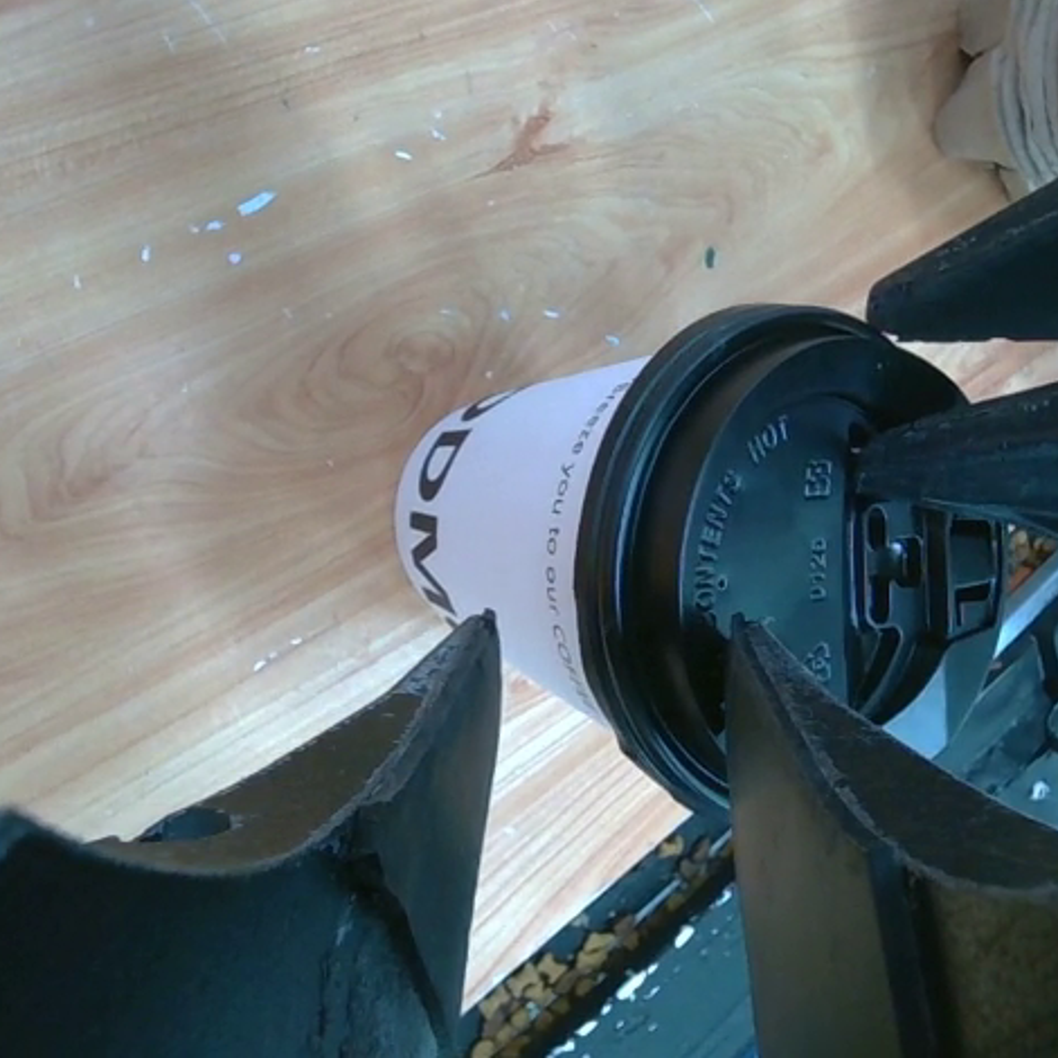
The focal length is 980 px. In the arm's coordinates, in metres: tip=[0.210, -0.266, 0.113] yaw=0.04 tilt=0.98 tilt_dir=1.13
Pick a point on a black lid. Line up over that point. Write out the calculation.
Black lid: pixel (730, 527)
Where the gripper would land: (609, 641)
Error right in the image ≈ 0.013 m
Error up in the image ≈ 0.018 m
Image right, in the arm's axes = (cos(yaw), sin(yaw)) = (cos(0.04), sin(0.04)) = (0.999, 0.040)
Image up, in the arm's axes = (-sin(yaw), cos(yaw)) = (-0.040, 0.999)
Move = error right × image right + error up × image up = 0.013 × (0.999, 0.040) + 0.018 × (-0.040, 0.999) = (0.012, 0.019) m
Target = tip + move = (0.210, -0.266) + (0.012, 0.019) = (0.222, -0.247) m
Distance to move = √(0.012² + 0.019²) = 0.022 m
Already lined up (within 0.02 m)? 0.022 ≥ 0.02, so no
